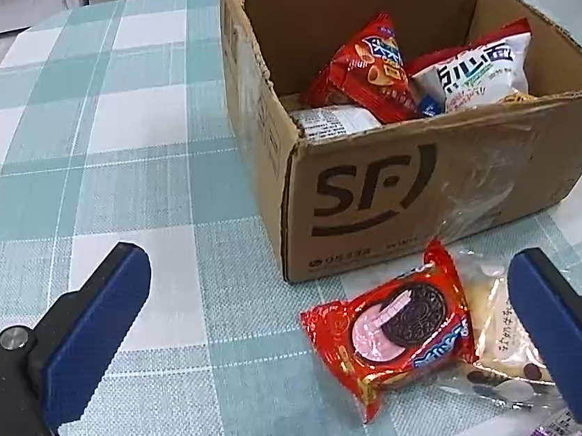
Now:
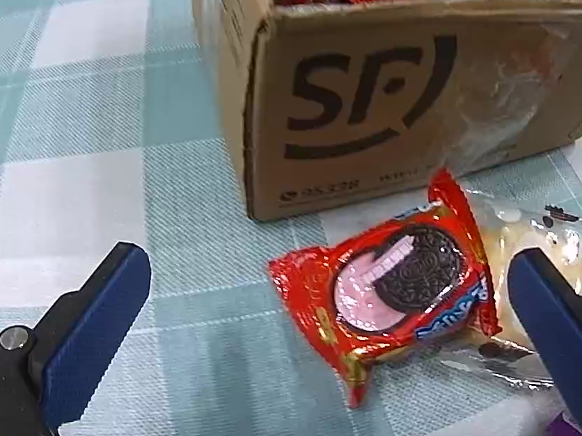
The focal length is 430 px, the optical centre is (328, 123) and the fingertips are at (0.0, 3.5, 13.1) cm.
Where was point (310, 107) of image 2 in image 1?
[330, 200]
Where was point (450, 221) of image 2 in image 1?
[440, 278]
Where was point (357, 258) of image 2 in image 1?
[369, 308]
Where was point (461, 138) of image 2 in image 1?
[451, 212]
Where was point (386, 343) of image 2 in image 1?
[391, 370]
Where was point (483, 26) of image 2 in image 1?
[457, 133]
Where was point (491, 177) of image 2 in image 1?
[482, 239]
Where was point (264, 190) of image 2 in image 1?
[296, 259]
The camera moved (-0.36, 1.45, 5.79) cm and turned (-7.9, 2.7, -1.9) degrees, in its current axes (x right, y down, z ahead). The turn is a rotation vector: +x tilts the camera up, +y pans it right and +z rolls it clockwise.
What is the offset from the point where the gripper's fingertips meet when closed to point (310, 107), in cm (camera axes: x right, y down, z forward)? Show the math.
Same point in image 1: (330, 200)
Lens distortion: small
Without the rotation = (330, 200) rotated by (7.9, -2.7, 1.9) degrees = (308, 140)
Parallax in y = 140 - 107 = 33 px
Pixels from centre = 140 - 123 = 17 px
Depth = (focal length * move down - pixels from centre * move ahead) / parallax = (430 * 1.45 - 17 * 5.79) / 33 = (623.5 - 98.43) / 33 = 525.07 / 33 = 15.9 cm
Right of the camera = (x - centre x) * depth / focal length = (310 - 328) * 15.9 / 430 = -0.7 cm
Down from the camera = (y - centre y) * depth / focal length = (107 - 123) * 15.9 / 430 = -0.6 cm
Offset = (right, down, depth) - fingertips = (-0.7, -0.6, 15.9) - (0.0, 3.5, 13.1) = (-0.7, -4.1, 2.8) cm
Between the fingers? no
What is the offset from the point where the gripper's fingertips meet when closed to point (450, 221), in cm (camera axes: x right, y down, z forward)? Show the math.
Same point in image 1: (440, 278)
Lens distortion: too large to triangulate
Depth by eye ~ 16.6 cm
Right of the camera ~ 5.0 cm
Down from the camera ~ 4.0 cm
Offset = (right, down, depth) - fingertips = (5.0, 4.0, 16.6) - (0.0, 3.5, 13.1) = (5.0, 0.5, 3.5) cm
Between the fingers? no
